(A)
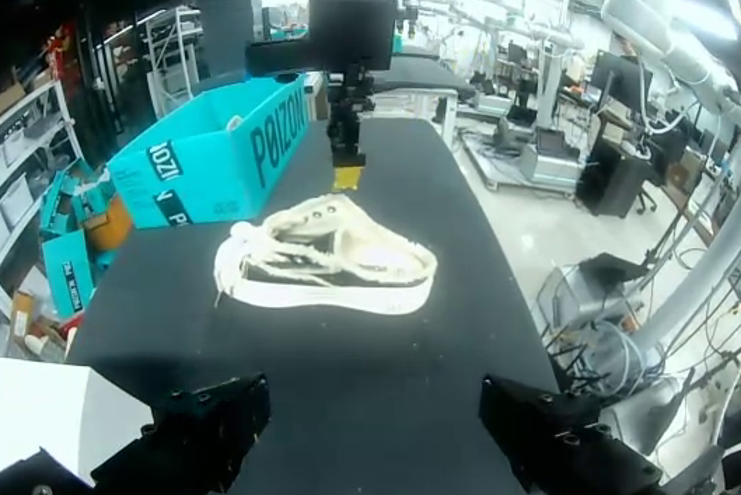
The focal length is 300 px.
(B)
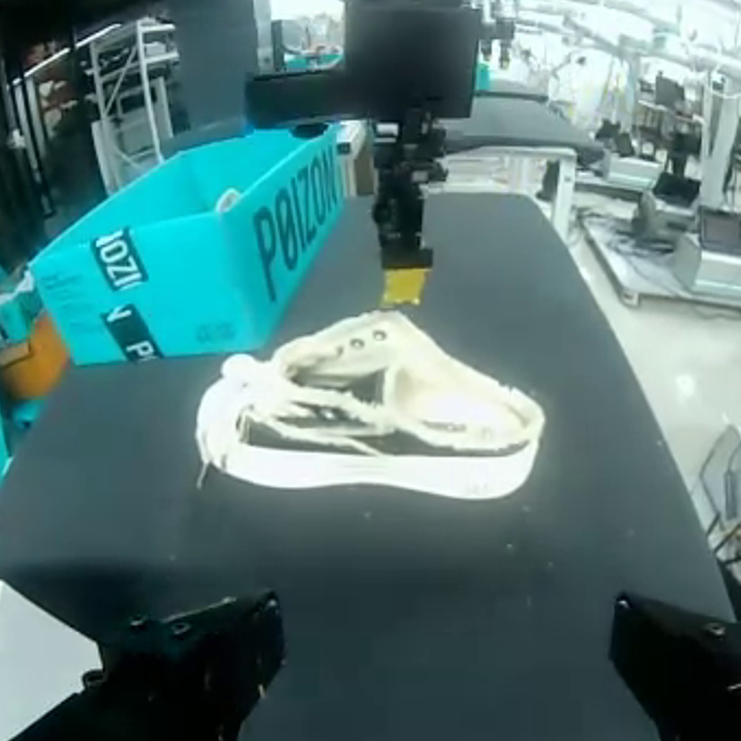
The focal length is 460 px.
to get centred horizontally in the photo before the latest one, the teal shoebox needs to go right.
